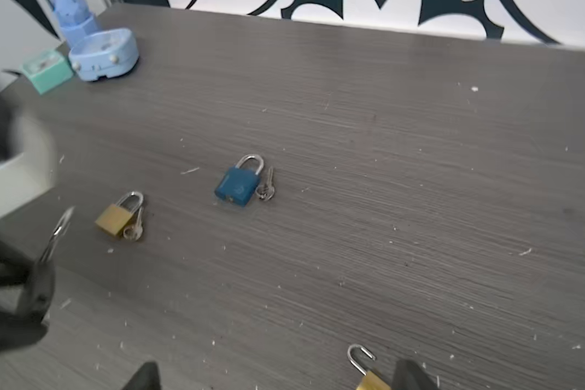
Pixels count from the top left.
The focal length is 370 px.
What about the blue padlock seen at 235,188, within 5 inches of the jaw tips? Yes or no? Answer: no
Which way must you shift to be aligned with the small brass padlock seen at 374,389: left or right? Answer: right
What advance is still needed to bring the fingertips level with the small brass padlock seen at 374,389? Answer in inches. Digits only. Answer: 3.9
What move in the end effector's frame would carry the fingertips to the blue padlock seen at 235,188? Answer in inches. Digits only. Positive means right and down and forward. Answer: (-1.7, 3.9, 10.5)
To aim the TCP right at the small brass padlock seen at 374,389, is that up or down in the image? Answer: down
